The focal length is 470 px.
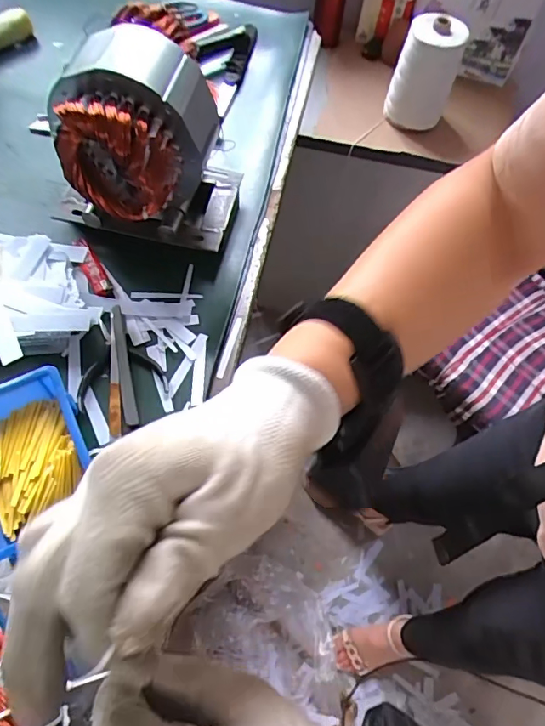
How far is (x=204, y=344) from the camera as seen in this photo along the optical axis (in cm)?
51.1

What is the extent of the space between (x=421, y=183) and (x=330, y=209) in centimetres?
20.5

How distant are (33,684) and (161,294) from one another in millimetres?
437

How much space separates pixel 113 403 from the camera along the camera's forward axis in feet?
1.534

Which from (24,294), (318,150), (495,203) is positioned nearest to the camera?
(495,203)

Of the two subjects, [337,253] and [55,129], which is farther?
[337,253]

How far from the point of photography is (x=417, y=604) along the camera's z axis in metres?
1.119

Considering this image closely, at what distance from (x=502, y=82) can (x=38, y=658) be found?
141.7cm

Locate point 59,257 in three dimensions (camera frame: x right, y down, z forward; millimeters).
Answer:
(-242, -120, 541)

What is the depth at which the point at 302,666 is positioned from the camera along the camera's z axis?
0.826m

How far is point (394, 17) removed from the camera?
1208mm

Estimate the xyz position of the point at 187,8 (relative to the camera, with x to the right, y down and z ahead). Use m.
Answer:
(-0.162, -0.676, 0.924)

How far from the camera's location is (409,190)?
3.552 feet

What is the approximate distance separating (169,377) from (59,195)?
0.956 ft

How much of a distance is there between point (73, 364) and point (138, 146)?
0.728ft

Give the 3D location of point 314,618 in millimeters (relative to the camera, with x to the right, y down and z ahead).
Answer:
(80, 490, 897)

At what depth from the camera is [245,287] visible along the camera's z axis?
562 millimetres

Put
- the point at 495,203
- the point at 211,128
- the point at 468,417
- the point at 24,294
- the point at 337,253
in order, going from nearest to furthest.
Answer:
the point at 495,203
the point at 24,294
the point at 211,128
the point at 468,417
the point at 337,253

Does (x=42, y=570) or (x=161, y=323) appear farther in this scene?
(x=161, y=323)

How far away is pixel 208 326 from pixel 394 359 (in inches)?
12.91

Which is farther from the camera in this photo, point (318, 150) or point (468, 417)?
point (318, 150)

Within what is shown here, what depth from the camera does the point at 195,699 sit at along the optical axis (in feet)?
0.619

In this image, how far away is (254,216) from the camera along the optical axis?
625mm
